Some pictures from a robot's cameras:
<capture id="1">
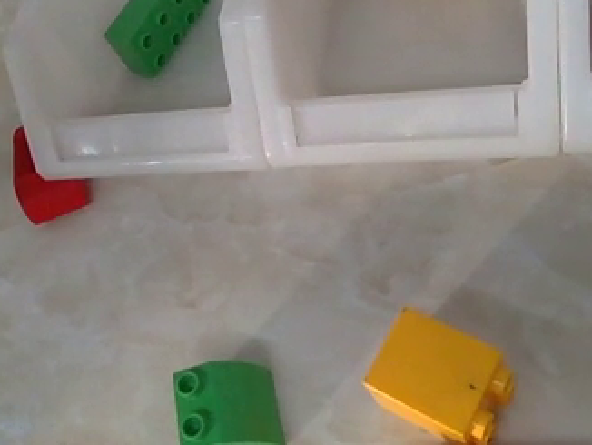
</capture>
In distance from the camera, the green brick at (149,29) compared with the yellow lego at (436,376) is farther.
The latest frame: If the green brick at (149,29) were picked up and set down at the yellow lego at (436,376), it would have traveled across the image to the right.
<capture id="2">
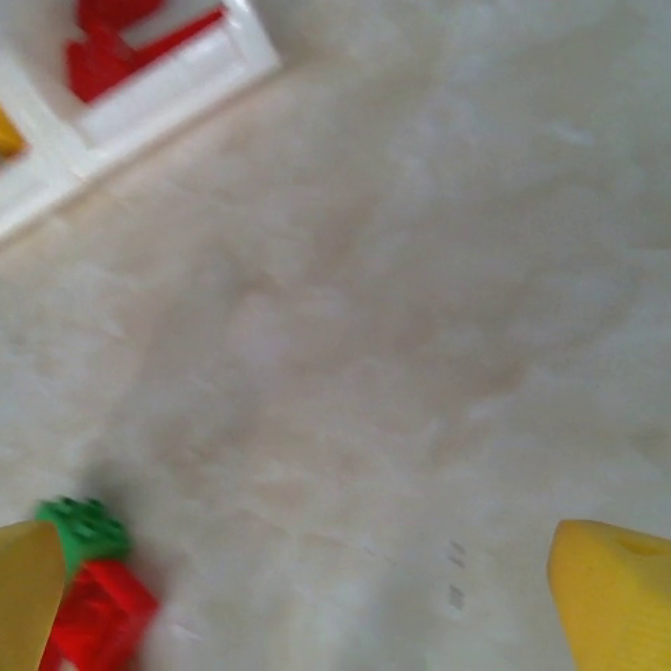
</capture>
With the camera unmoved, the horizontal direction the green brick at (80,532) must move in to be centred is right.
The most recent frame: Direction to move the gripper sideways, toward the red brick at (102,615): left.
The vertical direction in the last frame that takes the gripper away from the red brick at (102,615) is up.
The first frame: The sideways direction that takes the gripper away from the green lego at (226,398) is right.
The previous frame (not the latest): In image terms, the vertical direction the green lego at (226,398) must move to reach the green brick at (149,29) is up.
